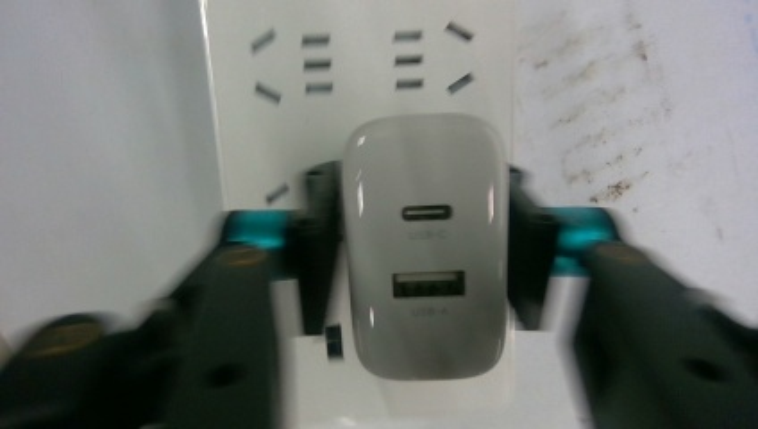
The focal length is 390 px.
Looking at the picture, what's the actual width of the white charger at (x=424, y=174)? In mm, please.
35

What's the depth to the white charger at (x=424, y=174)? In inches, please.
3.2

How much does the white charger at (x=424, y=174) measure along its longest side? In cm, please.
6.1

